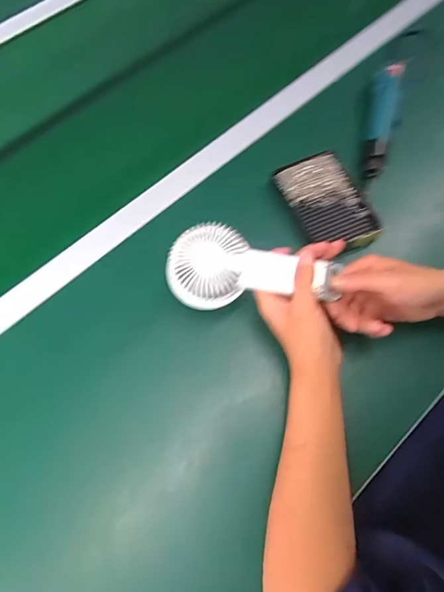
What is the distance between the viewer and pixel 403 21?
65.9 cm

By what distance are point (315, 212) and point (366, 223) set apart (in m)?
0.066

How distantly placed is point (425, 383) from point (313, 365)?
0.496 ft

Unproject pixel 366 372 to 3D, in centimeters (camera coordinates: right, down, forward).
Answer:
(16.6, 8.8, 45.5)

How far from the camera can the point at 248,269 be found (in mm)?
409

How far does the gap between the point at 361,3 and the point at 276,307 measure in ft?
3.509

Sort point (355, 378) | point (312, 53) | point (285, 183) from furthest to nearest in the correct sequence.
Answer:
point (312, 53), point (285, 183), point (355, 378)

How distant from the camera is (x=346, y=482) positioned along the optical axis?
362 mm

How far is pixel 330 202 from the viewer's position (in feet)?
1.688

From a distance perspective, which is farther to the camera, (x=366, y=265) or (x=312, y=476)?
(x=366, y=265)

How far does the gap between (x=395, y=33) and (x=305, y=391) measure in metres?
0.626

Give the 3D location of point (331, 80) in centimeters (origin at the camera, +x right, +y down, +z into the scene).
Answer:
(17.2, -34.1, 62.5)

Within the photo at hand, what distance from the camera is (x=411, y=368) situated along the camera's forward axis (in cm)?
44.7

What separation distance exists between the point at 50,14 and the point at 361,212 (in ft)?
2.080

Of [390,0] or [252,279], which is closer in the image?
[252,279]

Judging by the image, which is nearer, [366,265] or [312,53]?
[366,265]

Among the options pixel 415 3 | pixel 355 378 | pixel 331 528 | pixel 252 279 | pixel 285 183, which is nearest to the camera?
pixel 331 528

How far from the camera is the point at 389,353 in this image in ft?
1.492

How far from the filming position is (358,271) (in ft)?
1.346

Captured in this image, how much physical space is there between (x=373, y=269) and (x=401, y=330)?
0.095m

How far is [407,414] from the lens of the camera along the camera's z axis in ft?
1.422

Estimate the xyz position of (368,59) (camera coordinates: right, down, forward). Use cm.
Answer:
(22.7, -36.7, 61.4)

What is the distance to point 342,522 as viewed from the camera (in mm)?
344
